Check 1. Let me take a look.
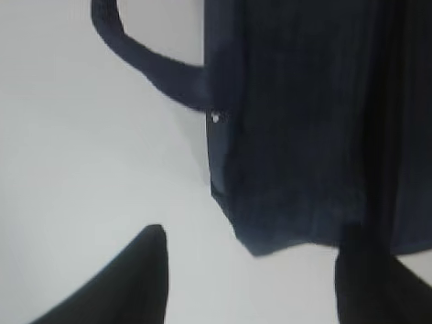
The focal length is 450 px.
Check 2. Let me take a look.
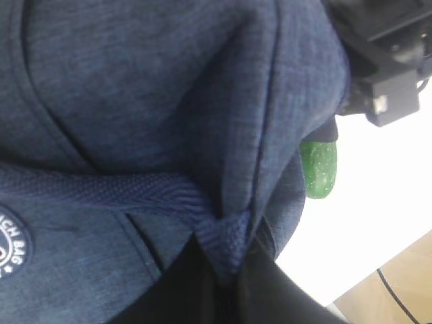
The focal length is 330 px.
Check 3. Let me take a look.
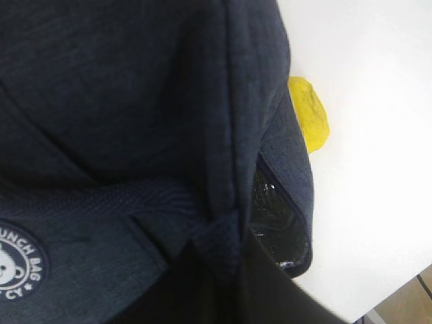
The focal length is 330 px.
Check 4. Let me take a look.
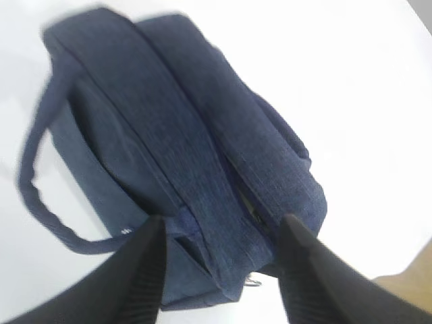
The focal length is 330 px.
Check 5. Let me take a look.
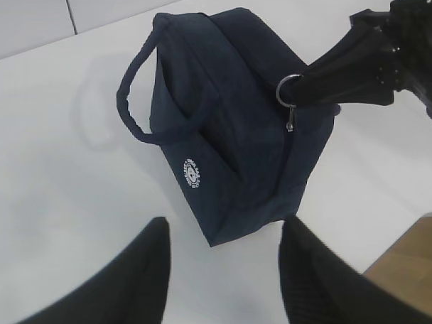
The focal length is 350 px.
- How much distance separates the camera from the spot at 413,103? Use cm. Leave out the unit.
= 61.2
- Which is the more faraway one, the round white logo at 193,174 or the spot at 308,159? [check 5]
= round white logo at 193,174
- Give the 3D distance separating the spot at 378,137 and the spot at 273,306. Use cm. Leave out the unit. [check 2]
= 36.5
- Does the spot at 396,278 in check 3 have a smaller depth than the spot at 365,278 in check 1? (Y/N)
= N
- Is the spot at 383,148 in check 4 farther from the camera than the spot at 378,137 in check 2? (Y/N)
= Y
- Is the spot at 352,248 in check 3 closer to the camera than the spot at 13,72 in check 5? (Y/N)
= Y
